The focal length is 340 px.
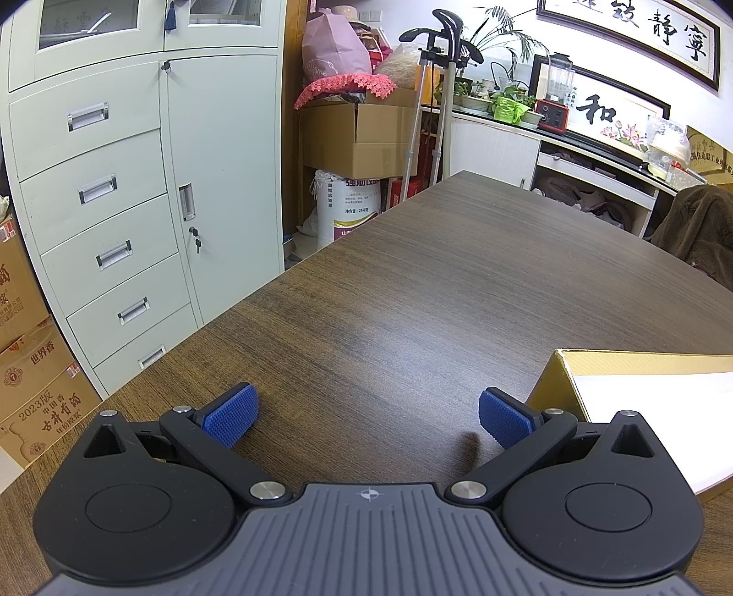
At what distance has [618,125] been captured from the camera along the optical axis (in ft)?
4.558

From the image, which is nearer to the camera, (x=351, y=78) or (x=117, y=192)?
(x=117, y=192)

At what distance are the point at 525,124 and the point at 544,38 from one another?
0.788 meters

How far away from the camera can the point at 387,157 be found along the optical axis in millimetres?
1456

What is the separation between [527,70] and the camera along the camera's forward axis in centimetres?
152.6

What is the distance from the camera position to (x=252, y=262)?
1215mm

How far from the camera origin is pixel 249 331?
0.678 ft

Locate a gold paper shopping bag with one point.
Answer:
(645, 410)

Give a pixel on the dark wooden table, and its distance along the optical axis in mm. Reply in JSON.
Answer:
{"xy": [412, 297], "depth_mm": 250}

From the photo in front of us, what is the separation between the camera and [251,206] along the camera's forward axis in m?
1.103

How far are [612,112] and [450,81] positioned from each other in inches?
44.49

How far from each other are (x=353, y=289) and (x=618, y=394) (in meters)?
0.189

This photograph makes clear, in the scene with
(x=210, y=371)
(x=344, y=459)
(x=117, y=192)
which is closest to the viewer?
(x=344, y=459)

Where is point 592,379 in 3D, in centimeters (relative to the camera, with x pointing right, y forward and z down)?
(11.1, 14.0, 3.5)

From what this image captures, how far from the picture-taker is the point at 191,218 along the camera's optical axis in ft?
2.995

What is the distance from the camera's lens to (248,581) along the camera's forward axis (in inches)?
1.50

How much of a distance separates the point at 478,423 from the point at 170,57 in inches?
39.26

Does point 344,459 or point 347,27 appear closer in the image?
point 344,459

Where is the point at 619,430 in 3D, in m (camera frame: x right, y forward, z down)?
(0.072, 0.074, 0.035)
